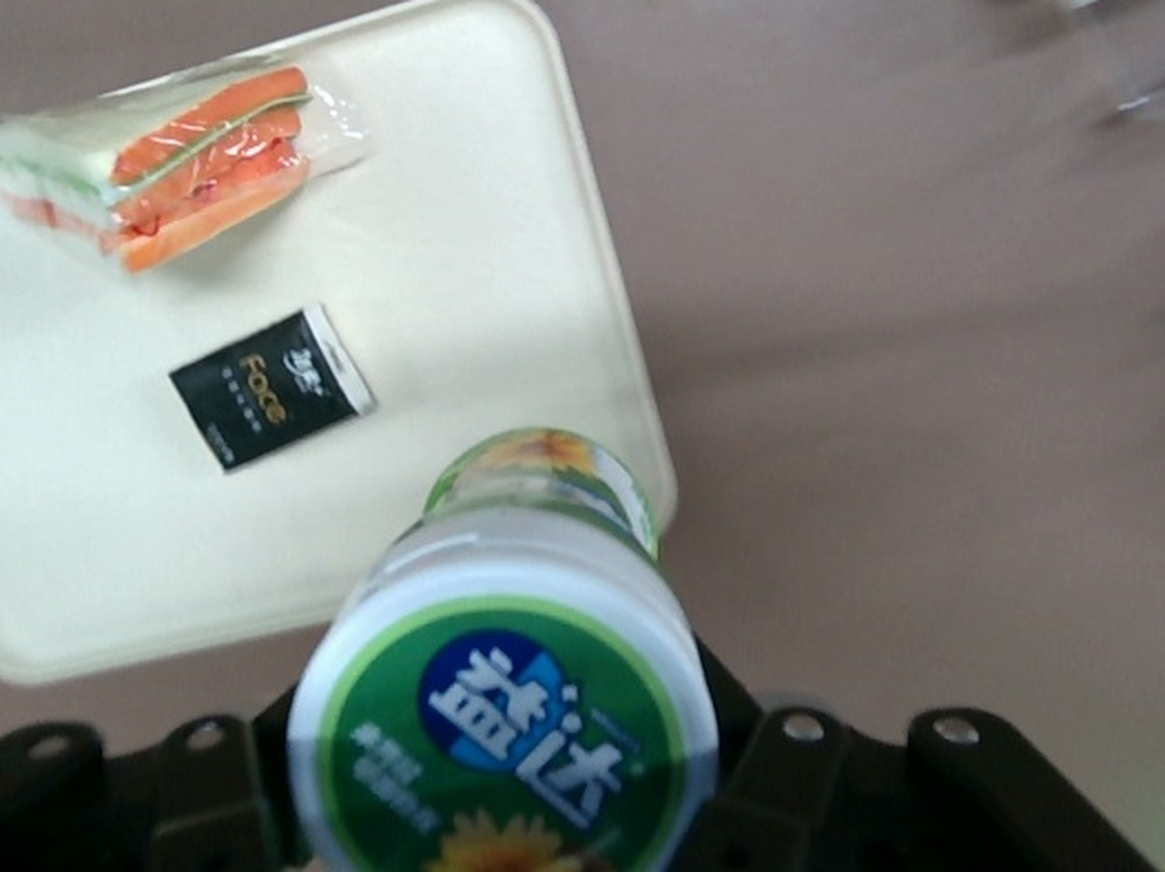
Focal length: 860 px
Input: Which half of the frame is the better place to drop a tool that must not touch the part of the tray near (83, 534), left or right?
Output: right
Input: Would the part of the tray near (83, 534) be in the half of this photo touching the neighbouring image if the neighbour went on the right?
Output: no
